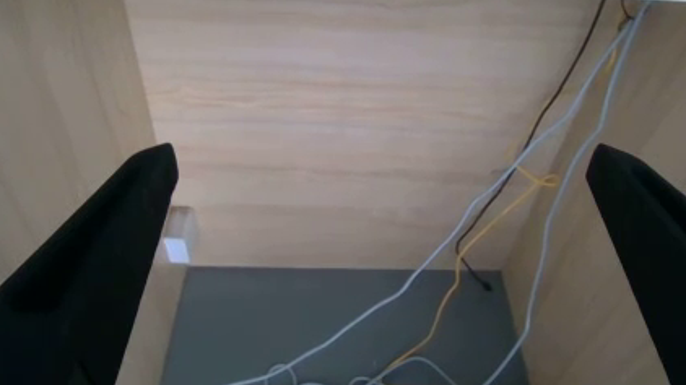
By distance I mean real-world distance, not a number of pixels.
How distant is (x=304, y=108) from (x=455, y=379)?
0.62 meters

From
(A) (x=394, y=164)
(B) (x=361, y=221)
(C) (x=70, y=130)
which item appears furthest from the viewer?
(B) (x=361, y=221)

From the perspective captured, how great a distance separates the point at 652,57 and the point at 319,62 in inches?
18.71

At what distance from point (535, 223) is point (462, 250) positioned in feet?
0.59

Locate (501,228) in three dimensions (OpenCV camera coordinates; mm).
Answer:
(338, 78, 1148)

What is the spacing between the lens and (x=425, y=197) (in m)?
1.08

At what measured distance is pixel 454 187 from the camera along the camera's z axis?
3.502 feet

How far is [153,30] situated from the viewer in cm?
79.0

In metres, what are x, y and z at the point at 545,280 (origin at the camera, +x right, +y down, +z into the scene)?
(0.393, 0.171, 1.050)

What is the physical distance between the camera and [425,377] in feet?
3.60

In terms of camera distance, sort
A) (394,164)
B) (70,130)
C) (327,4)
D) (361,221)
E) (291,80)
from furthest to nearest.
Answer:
(361,221) → (394,164) → (291,80) → (327,4) → (70,130)

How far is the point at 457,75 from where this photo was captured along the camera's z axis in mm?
876

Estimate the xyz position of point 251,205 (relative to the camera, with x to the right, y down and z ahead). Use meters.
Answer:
(-0.175, 0.028, 1.078)

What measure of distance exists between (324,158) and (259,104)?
0.16 m

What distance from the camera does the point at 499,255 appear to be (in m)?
1.22

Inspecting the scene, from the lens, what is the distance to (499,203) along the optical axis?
110.0 centimetres

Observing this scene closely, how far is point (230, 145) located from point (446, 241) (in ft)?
1.68

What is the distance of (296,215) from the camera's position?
110.6cm

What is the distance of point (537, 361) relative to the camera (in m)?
1.08

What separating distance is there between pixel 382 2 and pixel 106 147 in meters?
0.43

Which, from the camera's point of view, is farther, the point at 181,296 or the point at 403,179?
the point at 181,296

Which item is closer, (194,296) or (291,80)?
(291,80)

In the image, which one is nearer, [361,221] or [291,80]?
[291,80]
